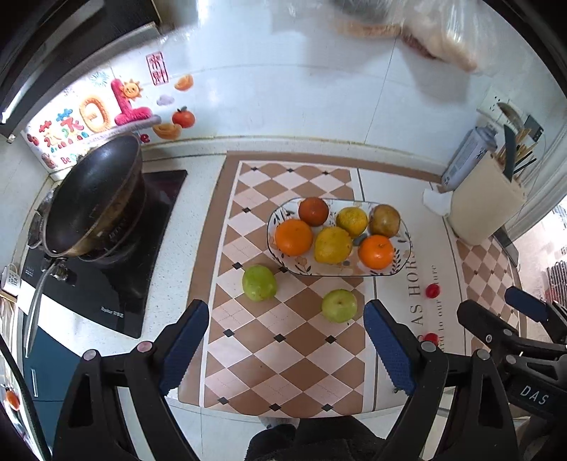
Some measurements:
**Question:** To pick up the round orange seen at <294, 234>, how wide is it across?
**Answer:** about 63 mm

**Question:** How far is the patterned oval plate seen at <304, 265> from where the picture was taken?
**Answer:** about 375 mm

